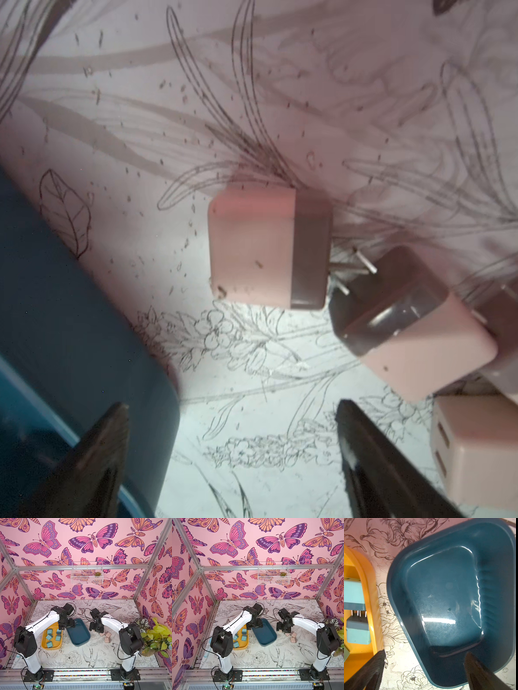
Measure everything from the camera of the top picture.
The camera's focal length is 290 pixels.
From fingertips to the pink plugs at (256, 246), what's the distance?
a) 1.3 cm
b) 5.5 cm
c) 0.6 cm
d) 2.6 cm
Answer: b
